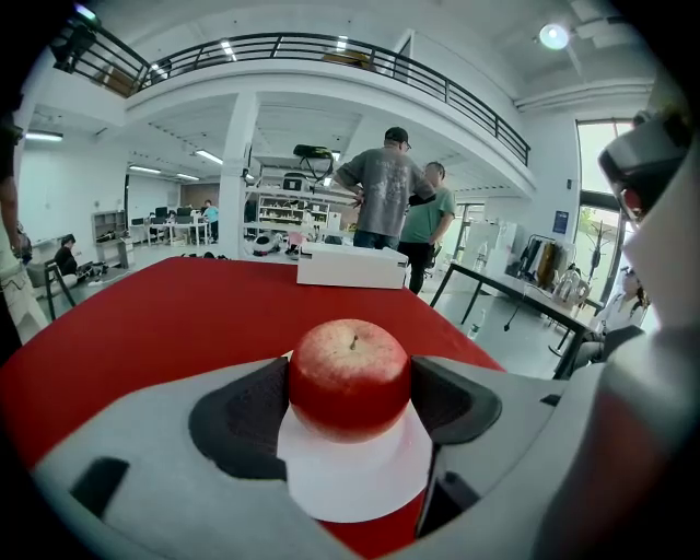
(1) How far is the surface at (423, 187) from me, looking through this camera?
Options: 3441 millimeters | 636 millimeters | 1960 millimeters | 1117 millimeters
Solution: 1117 millimeters
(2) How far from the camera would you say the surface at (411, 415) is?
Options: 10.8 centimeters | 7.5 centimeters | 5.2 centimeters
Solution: 10.8 centimeters
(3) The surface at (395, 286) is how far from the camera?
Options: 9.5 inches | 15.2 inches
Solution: 15.2 inches
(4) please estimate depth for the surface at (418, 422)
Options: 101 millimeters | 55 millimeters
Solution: 101 millimeters
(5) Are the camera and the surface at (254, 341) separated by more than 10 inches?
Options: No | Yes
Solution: No
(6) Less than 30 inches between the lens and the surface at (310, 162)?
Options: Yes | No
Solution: No
